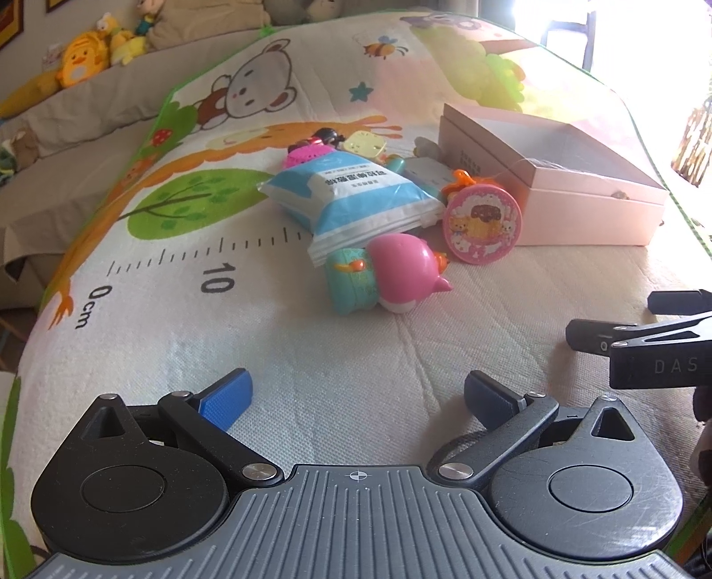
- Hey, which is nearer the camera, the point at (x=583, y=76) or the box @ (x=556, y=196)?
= box @ (x=556, y=196)
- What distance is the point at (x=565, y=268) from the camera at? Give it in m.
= 0.228
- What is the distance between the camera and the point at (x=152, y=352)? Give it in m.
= 0.163
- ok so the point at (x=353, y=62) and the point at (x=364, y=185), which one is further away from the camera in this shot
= point at (x=353, y=62)
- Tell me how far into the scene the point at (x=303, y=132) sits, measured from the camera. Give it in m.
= 0.451
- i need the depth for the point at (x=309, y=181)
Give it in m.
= 0.224
